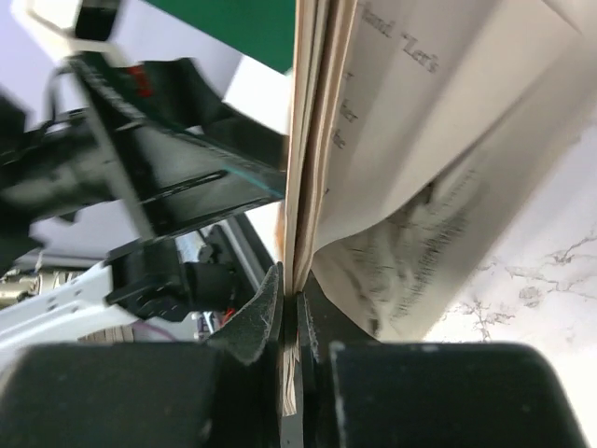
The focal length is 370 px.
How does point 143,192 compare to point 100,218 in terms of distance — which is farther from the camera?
point 100,218

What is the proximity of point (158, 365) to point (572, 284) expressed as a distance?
0.256m

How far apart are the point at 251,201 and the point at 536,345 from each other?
197 millimetres

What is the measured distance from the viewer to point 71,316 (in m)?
0.365

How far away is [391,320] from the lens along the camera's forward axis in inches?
11.87

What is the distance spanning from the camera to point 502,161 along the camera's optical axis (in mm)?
256

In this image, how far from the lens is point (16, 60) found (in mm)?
483

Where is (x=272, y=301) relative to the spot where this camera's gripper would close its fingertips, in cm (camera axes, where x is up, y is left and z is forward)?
(-0.1, 0.5, -4.4)

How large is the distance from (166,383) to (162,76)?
0.868 feet

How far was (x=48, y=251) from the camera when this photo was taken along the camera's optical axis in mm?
671

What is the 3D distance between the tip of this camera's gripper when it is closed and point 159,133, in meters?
0.107

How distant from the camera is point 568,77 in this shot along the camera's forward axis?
0.233 meters

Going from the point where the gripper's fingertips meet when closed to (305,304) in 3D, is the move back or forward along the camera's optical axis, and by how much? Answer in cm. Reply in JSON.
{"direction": "back", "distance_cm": 4.6}

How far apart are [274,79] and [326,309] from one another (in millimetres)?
449

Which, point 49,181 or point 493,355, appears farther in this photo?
point 49,181

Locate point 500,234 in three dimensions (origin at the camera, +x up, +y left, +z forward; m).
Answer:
(-0.007, -0.141, 0.250)

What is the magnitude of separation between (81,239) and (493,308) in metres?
0.707

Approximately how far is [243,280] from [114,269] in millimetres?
152

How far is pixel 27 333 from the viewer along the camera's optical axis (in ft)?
1.192

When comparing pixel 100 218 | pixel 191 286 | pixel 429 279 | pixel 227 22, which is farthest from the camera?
pixel 100 218

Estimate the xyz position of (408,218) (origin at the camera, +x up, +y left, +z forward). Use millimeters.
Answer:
(5, -91, 298)

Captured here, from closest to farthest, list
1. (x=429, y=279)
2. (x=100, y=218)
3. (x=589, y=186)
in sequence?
(x=589, y=186), (x=429, y=279), (x=100, y=218)

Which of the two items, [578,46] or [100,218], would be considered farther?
[100,218]

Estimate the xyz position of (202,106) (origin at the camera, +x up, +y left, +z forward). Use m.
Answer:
(0.089, 0.071, 0.274)

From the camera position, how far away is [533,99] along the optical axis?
247 mm

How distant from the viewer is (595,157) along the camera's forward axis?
21.6cm

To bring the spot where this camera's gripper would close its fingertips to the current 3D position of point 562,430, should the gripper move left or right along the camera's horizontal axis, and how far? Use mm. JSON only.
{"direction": "right", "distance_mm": 23}
